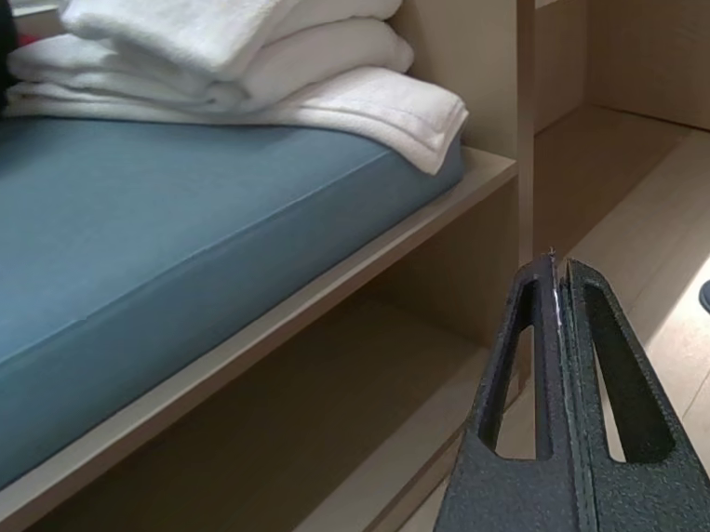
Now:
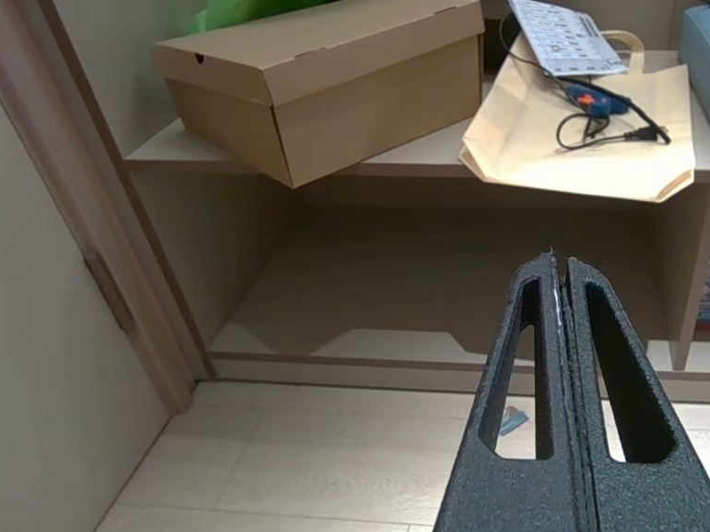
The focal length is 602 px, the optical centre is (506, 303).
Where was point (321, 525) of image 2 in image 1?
out of view
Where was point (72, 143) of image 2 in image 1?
out of view
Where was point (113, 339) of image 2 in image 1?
out of view
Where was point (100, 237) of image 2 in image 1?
out of view
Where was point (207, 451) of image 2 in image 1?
out of view
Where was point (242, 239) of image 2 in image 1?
out of view
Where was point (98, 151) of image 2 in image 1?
out of view
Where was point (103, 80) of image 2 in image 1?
out of view
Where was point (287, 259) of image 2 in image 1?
hidden
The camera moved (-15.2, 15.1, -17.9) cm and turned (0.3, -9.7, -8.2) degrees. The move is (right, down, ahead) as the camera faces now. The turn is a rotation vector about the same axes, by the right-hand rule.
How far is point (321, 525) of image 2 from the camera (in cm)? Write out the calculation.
In image 1: out of view, so can't triangulate
Estimated depth ≈ 82.8 cm
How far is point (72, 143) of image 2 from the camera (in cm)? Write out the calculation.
In image 1: out of view, so can't triangulate
Estimated depth ≈ 73.7 cm
